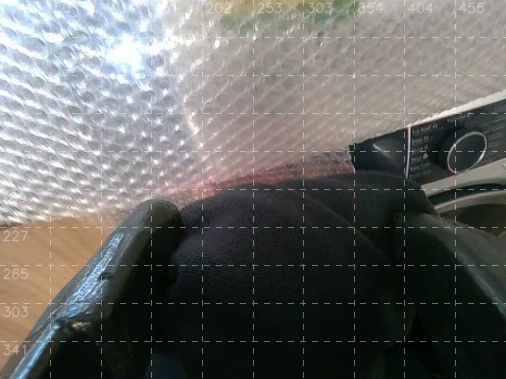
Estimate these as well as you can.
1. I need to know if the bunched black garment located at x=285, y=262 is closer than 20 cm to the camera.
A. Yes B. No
A
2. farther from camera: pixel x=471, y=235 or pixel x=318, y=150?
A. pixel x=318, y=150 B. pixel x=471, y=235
A
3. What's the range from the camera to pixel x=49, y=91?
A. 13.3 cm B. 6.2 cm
A
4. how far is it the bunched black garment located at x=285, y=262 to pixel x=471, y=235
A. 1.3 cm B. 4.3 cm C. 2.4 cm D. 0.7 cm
B
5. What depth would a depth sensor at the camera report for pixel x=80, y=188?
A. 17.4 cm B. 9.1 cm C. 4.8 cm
A
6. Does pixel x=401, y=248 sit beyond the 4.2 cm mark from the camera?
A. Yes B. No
A
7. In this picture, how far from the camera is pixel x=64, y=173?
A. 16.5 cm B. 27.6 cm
A
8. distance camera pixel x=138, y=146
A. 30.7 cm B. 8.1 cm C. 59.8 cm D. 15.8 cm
D
